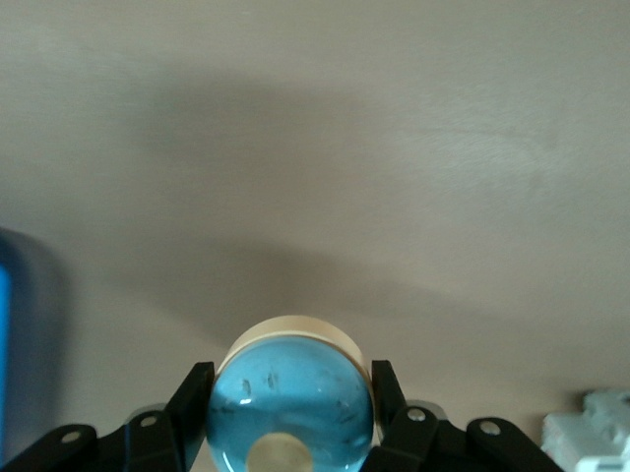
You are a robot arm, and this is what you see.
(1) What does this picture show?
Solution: A black two-fingered gripper holds a round, shiny blue object with a cream rim over a plain greyish surface, with a blue object partly in view on the left and a pale one on the right.
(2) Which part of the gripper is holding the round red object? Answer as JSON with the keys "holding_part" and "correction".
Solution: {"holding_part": "the two fingers", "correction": "The round object is blue with a cream rim, not red."}
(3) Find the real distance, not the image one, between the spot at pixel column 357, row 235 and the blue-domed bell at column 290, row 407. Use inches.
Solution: 4.5 inches
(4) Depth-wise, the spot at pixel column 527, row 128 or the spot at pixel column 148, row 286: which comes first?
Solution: the spot at pixel column 527, row 128
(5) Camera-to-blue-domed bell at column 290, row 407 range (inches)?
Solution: 4.6 inches
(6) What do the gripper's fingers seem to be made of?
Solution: They seem to be made of hard plastic.
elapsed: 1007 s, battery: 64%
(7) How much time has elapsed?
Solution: 1007 seconds have elapsed.
